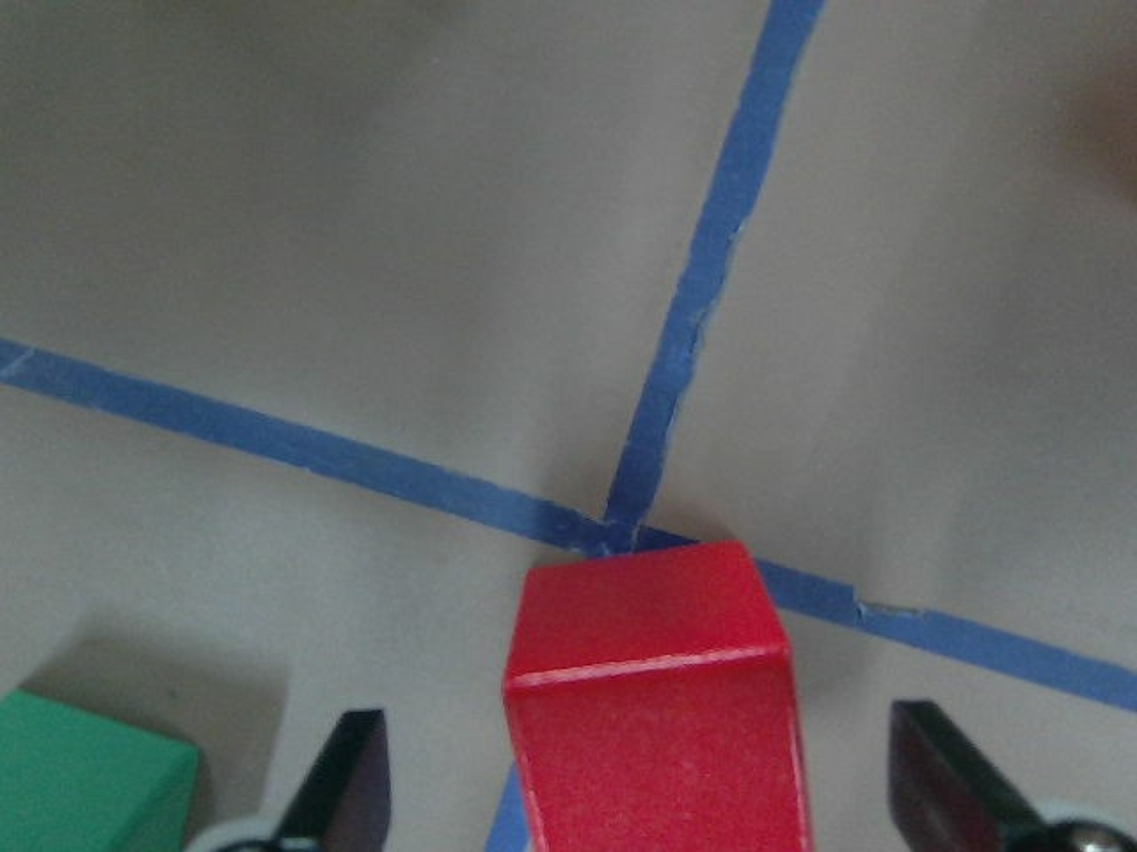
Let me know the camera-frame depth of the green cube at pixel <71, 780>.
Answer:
17.9 cm.
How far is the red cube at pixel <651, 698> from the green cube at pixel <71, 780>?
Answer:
13.2 cm.
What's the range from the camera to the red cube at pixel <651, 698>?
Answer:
13.9 cm.
